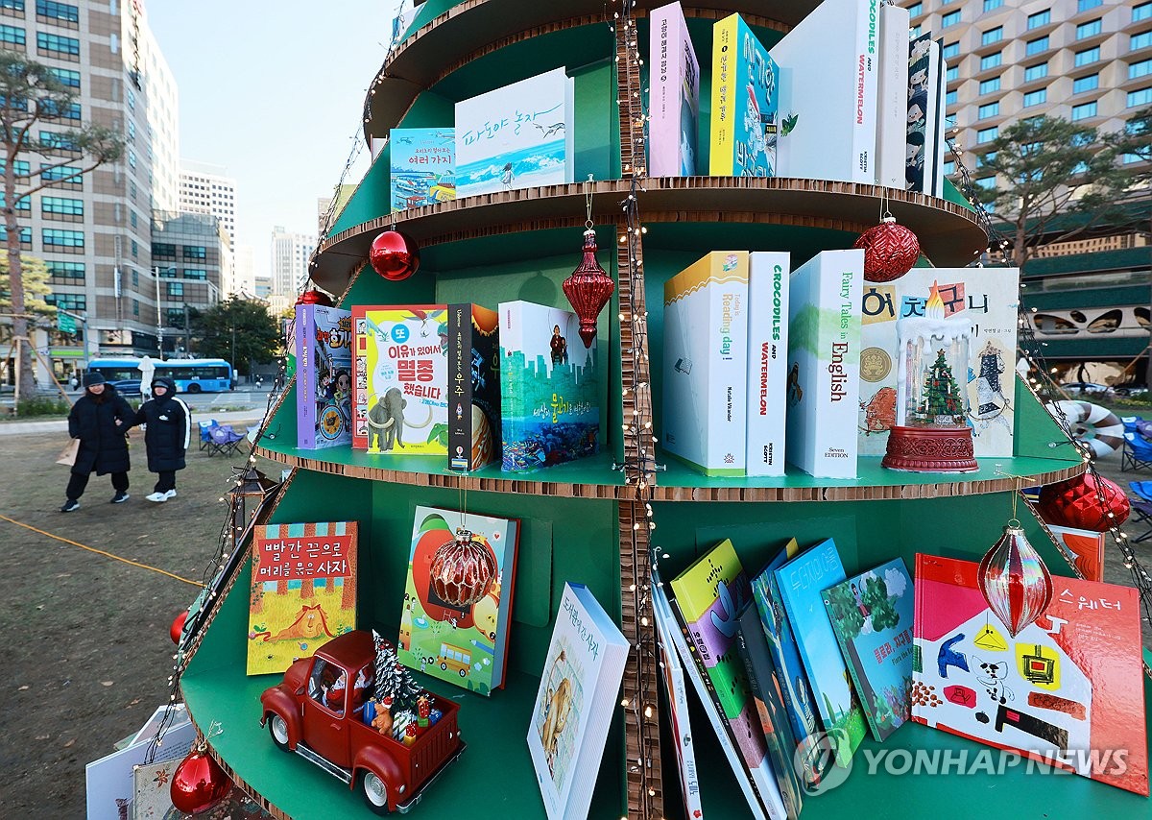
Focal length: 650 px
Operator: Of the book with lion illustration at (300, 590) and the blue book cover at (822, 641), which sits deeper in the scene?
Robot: The book with lion illustration.
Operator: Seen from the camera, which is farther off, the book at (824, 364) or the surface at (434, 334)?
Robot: The surface at (434, 334).
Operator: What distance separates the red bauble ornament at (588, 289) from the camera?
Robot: 29.7 inches.
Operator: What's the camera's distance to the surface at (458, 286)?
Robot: 44.0 inches.
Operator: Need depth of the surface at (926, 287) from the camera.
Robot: 34.6 inches.
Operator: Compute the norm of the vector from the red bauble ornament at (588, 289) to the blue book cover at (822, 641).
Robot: 20.9 inches.
